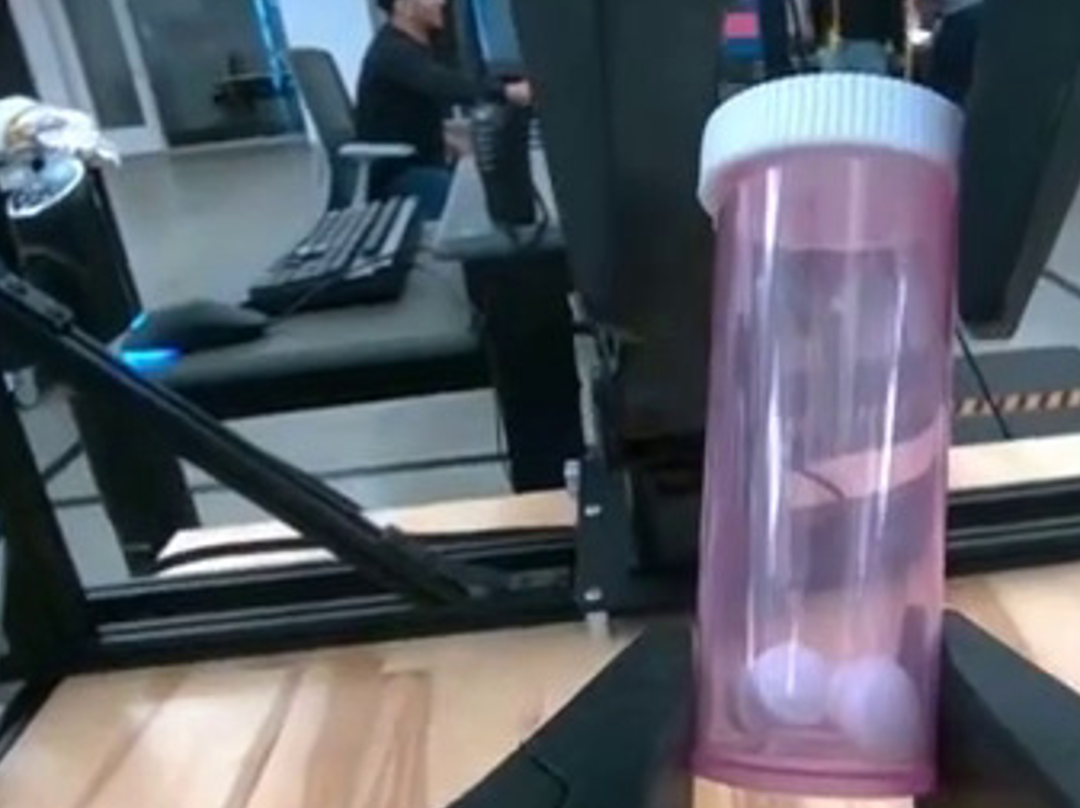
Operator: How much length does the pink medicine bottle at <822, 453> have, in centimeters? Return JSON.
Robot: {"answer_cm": 6.4}
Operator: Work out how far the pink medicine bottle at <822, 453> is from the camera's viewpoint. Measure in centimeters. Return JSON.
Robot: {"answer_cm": 9.1}
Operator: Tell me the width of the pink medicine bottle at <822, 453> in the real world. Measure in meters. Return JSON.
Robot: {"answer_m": 0.022}
